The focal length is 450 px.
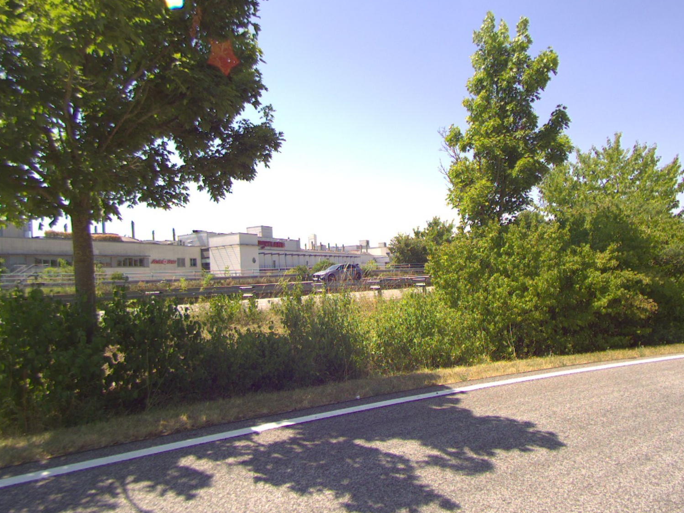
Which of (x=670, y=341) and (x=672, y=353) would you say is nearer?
(x=672, y=353)

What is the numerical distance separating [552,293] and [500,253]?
4.65 feet

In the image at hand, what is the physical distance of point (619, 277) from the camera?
10239 mm

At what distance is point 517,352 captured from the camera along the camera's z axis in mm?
9639

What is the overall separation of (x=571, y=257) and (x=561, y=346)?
193cm

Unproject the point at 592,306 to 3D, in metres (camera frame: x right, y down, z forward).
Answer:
(5.61, 1.07, 10.07)

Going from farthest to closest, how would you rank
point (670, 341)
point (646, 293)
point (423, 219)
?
1. point (423, 219)
2. point (646, 293)
3. point (670, 341)

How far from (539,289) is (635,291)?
3063 millimetres

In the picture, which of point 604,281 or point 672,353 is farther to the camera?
point 604,281

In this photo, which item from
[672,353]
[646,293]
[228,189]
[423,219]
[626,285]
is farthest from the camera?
[423,219]

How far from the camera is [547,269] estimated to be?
9.39 metres

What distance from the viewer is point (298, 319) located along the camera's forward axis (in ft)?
26.2

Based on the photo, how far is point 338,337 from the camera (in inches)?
298

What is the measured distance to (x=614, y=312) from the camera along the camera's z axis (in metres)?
11.7

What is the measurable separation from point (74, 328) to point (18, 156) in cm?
193

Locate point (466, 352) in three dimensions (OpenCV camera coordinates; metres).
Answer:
(2.50, 1.87, 9.01)

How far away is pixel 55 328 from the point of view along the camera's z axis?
5418 millimetres

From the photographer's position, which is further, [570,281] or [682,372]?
[570,281]

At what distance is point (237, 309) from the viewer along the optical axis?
9072mm

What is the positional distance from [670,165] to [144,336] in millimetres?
19396

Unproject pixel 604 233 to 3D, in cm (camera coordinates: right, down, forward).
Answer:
(719, -61, 1232)

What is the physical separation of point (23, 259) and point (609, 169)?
80846 mm

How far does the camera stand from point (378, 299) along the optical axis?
32.9ft
